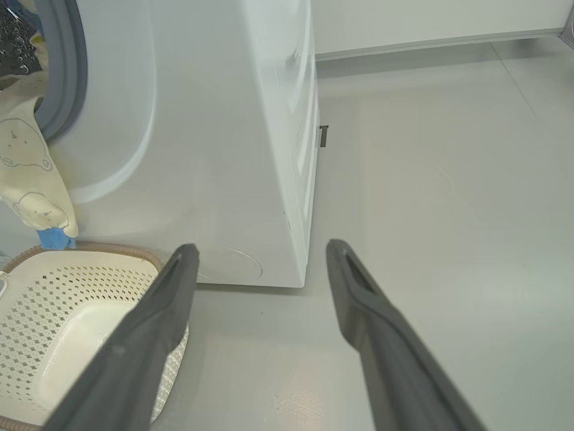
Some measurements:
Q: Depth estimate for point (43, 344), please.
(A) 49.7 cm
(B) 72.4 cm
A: (A) 49.7 cm
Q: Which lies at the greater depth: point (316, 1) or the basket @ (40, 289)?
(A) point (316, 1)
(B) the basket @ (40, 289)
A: (A) point (316, 1)
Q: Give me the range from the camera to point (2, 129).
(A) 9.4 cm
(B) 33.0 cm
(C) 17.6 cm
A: (B) 33.0 cm
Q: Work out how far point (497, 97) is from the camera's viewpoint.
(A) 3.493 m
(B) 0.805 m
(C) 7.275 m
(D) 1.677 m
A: (B) 0.805 m
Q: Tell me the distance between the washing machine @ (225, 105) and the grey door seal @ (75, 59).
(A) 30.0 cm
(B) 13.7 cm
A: (B) 13.7 cm
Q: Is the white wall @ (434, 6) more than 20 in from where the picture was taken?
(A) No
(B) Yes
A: (B) Yes
